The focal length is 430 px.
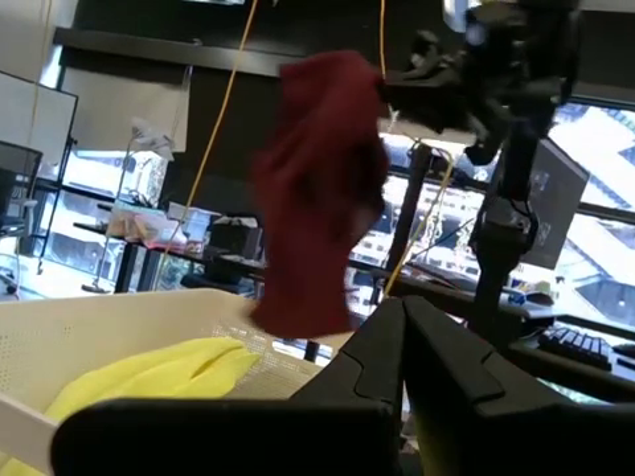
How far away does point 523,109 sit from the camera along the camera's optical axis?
0.416m

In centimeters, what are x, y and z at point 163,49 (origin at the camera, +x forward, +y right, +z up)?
(392.6, -136.0, 167.5)

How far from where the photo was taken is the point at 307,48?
11.719ft

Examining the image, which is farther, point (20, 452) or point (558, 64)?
point (558, 64)

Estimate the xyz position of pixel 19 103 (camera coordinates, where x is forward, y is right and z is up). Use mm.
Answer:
(3798, -2495, 1127)

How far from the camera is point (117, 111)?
3.998m

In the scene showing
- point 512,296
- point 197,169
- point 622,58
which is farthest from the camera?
point 197,169

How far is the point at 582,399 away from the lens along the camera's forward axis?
918mm

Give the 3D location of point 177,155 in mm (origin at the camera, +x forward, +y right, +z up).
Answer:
(3802, -1192, 712)

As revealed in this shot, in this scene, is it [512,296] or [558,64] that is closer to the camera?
[558,64]

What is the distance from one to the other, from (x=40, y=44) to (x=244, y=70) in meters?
1.974

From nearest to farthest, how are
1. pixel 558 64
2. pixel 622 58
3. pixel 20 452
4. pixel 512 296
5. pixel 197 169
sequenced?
pixel 20 452
pixel 558 64
pixel 512 296
pixel 622 58
pixel 197 169

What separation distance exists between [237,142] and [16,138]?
186.9 centimetres

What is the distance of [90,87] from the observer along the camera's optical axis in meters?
4.101

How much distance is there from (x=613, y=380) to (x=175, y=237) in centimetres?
230.6

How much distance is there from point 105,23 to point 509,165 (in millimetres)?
4605

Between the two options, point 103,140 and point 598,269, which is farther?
point 103,140

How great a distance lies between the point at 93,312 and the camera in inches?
16.58

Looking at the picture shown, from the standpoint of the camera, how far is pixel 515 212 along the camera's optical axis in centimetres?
64.0

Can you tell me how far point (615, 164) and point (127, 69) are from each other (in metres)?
4.160

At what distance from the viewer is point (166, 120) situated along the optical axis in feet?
12.629

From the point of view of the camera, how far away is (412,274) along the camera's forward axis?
1285 millimetres

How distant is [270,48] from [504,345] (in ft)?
10.986
